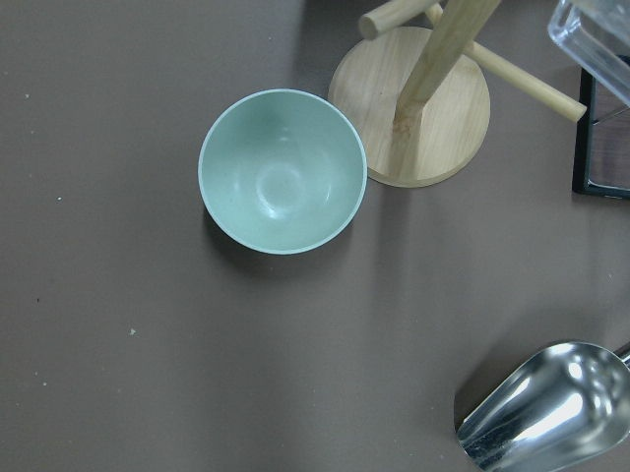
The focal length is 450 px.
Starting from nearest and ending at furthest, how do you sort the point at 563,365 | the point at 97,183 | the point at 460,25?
the point at 460,25 → the point at 563,365 → the point at 97,183

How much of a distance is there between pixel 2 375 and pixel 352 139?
1.205 ft

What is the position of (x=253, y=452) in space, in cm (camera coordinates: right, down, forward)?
(-5.5, 19.1, 39.7)

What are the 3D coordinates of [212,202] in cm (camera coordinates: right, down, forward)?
(-8.3, -2.6, 36.5)

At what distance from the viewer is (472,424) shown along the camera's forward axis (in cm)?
39.2

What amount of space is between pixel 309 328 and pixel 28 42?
0.374 metres

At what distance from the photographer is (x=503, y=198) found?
42.2 cm

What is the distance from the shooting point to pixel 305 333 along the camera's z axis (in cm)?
40.7

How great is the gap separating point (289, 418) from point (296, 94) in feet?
0.911

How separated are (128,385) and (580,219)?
1.430 feet

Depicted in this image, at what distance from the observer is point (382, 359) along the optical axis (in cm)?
40.7

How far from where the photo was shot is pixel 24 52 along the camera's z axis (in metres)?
0.423

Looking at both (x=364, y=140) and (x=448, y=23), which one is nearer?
(x=448, y=23)

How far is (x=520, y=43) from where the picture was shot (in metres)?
0.435

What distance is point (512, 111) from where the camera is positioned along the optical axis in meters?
0.429

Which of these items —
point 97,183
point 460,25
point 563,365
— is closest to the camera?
point 460,25

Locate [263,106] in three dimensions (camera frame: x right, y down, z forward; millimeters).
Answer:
(-44, -106, 377)

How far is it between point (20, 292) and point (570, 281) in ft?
1.630

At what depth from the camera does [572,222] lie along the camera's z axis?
1.382 feet

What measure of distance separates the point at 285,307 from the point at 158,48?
26.9 centimetres

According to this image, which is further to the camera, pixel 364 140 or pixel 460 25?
pixel 364 140

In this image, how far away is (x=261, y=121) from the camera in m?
0.388
